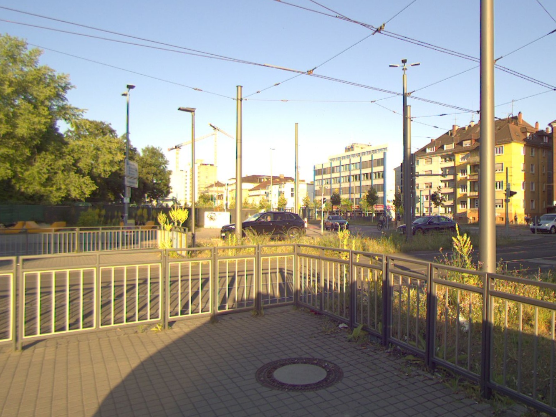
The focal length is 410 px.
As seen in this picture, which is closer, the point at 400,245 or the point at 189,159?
the point at 189,159

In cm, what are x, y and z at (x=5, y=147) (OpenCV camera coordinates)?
(-2944, -649, 4899)

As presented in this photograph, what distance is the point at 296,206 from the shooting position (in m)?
47.4

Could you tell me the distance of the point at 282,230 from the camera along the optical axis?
19686mm

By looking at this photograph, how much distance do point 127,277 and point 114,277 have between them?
298mm

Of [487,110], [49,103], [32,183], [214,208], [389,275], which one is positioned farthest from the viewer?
[49,103]

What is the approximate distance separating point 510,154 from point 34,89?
74620 millimetres

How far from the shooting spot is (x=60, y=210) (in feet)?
146

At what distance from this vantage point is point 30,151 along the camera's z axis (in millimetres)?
63813

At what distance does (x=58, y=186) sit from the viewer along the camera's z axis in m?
65.3

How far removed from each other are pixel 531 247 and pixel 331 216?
31440 mm

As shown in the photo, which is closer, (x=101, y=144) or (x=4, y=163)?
(x=4, y=163)

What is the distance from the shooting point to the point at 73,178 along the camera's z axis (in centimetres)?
5583

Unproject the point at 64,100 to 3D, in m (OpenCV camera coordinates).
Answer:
(-26.62, -13.14, 55.55)

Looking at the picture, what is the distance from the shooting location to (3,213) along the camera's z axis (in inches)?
1677

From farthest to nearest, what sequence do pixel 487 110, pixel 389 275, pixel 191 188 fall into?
pixel 191 188 → pixel 389 275 → pixel 487 110

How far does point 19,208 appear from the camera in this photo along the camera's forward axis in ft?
142

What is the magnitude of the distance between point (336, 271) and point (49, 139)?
58.2 meters

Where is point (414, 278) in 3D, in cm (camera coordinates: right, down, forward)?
(289, 142, 843)

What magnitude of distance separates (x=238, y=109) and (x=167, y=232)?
5719 mm

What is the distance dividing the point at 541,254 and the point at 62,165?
5782 centimetres

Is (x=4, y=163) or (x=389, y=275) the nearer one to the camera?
(x=389, y=275)

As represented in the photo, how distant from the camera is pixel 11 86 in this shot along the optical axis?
50875mm
